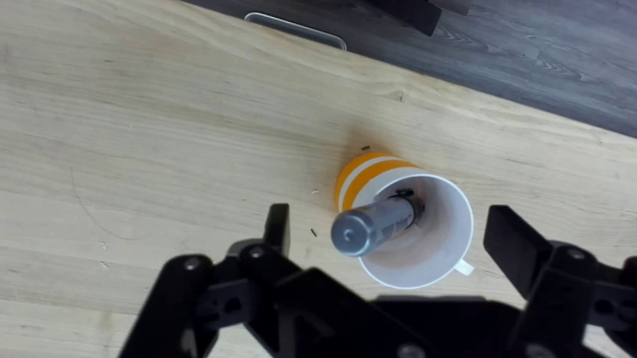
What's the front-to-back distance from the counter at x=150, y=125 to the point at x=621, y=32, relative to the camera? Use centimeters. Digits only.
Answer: 99
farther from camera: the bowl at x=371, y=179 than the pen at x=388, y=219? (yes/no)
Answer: yes
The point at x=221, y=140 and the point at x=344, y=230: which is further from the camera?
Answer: point at x=221, y=140
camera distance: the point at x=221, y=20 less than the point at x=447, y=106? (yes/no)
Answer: yes
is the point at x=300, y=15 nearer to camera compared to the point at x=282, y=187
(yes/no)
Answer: no
